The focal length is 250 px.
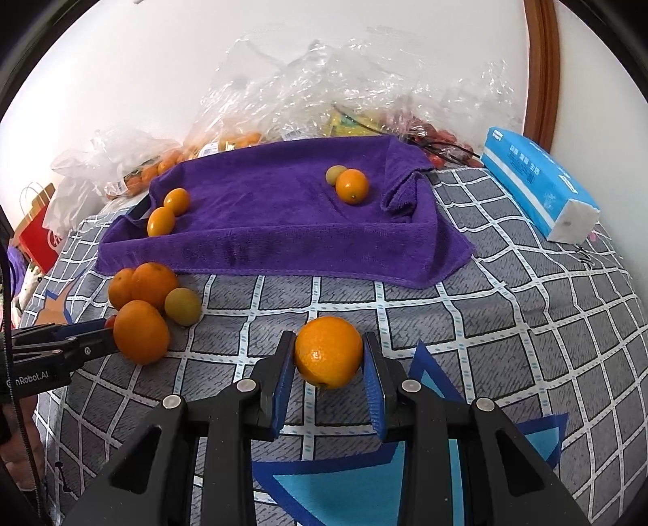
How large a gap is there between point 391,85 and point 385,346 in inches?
12.79

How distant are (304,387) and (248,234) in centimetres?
10.4

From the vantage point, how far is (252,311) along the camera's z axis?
0.533ft

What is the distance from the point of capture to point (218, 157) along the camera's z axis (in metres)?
0.312

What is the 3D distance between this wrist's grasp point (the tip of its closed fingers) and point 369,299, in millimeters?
43

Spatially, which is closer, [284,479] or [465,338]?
[284,479]

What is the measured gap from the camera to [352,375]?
100 millimetres

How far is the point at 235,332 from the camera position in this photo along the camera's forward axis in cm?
14.9

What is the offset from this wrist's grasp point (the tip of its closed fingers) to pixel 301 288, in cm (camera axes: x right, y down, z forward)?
(-2.0, -2.8, 4.1)

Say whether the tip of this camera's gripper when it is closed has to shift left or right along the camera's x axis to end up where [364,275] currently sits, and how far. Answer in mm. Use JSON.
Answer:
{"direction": "right", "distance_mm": 23}

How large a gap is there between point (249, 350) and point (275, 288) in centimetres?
5.1

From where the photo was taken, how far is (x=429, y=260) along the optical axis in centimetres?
15.1

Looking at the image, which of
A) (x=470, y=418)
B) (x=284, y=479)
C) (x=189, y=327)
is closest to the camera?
(x=470, y=418)

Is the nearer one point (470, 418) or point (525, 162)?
point (470, 418)

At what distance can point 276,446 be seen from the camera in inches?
3.93

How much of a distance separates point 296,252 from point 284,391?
0.102 m

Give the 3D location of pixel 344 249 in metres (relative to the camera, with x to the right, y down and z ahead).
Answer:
(0.010, -0.017, 0.160)

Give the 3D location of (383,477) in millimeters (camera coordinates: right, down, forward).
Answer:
(24, 90, 82)

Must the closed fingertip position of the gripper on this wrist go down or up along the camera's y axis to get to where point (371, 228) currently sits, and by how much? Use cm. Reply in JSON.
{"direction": "up", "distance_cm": 6.6}

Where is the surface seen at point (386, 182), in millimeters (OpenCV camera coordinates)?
(58, -94, 235)

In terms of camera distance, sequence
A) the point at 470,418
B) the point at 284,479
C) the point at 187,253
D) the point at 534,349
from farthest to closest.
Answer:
the point at 187,253 > the point at 534,349 > the point at 284,479 > the point at 470,418

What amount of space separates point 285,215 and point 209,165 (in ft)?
0.633

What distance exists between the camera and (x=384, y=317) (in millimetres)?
143

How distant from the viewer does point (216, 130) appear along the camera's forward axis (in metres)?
0.357

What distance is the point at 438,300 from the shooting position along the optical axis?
148 millimetres

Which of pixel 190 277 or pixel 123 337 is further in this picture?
pixel 190 277

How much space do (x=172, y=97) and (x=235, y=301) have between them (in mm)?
508
